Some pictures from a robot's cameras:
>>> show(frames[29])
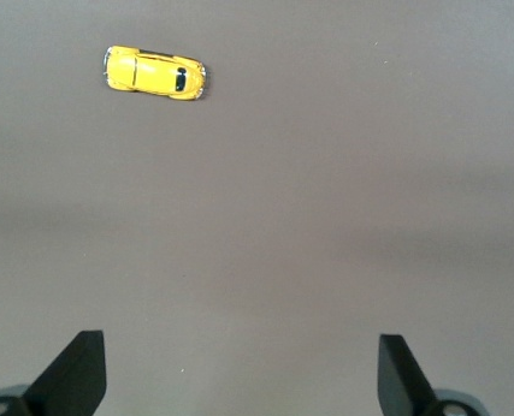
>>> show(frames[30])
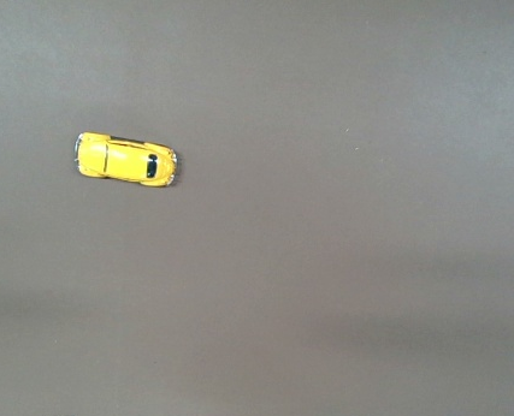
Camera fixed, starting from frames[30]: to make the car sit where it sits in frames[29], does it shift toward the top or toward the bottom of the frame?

Toward the top.

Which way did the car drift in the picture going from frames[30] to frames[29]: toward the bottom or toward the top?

Toward the top.

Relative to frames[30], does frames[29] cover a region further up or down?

Down.

